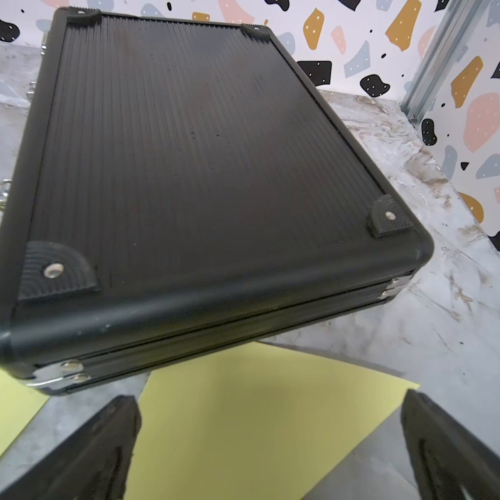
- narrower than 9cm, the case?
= no
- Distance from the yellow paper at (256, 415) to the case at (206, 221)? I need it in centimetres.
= 9.3
